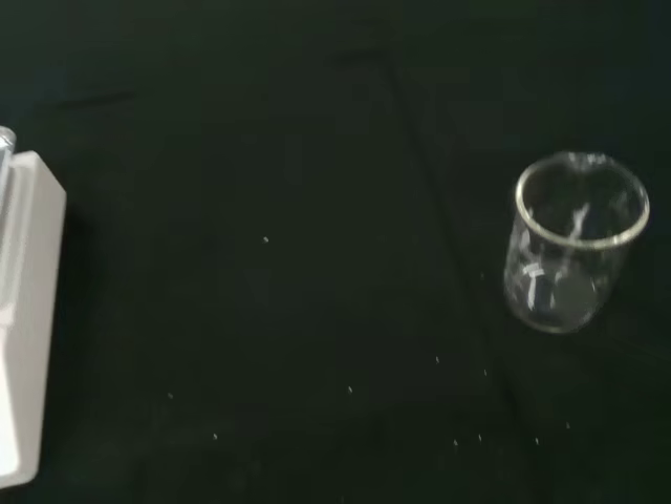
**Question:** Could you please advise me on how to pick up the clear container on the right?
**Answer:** Grip it gently around its sides, since it looks like glass and could break.

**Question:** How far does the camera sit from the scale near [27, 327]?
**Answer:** 41.8 cm.

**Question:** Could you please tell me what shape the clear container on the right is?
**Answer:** It is roughly cylindrical, with a round open top.

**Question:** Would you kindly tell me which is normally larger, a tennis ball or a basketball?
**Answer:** A basketball

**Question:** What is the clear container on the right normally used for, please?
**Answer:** Holding and mixing liquids

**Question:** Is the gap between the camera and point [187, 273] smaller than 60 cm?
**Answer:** Yes.

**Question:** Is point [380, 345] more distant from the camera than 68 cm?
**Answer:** No.

